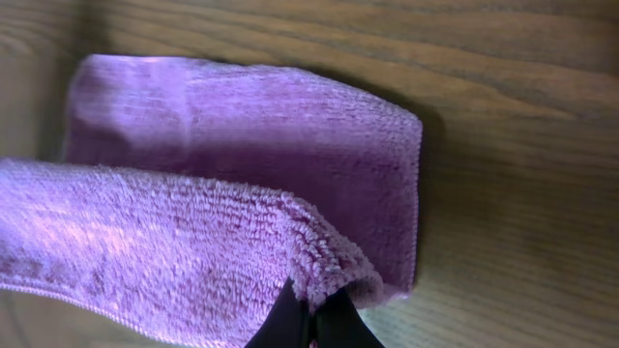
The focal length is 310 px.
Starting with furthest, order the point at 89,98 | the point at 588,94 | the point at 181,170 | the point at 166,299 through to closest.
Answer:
the point at 89,98
the point at 181,170
the point at 166,299
the point at 588,94

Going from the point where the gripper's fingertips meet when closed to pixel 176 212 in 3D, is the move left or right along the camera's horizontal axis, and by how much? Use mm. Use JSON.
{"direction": "left", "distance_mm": 67}

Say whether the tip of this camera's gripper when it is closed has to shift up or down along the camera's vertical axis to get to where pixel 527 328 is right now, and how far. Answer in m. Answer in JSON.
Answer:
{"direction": "down", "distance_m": 0.034}

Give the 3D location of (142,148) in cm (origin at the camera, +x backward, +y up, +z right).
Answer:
(-23.1, 1.8, -12.1)

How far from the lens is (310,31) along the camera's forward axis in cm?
20.0

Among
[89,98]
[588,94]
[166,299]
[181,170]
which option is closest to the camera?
[588,94]

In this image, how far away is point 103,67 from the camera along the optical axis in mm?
255

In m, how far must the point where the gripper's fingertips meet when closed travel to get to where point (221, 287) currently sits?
0.08

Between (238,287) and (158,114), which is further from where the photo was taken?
(158,114)

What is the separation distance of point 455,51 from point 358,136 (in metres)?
0.07

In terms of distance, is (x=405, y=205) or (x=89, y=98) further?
(x=89, y=98)

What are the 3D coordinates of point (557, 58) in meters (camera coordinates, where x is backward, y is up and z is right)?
(-0.147, 0.054, 0.119)

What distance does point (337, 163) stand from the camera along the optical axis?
176 mm

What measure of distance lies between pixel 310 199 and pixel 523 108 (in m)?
0.12

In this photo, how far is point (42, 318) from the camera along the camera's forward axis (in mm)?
260

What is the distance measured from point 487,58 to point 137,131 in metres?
0.23

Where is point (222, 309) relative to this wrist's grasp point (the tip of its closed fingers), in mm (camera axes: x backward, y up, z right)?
(-68, -37, -43)

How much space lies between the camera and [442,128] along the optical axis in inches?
6.37

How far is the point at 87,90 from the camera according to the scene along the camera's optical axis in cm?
25.8

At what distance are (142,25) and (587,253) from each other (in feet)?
1.08

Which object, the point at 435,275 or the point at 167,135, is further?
the point at 167,135

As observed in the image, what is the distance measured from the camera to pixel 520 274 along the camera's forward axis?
0.462ft

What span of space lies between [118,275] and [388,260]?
162 millimetres

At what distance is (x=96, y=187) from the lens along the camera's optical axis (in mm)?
179

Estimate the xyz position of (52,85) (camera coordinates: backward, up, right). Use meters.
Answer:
(-0.301, 0.084, -0.246)

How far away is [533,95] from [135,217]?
0.704 ft

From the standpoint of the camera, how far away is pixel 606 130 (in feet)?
0.45
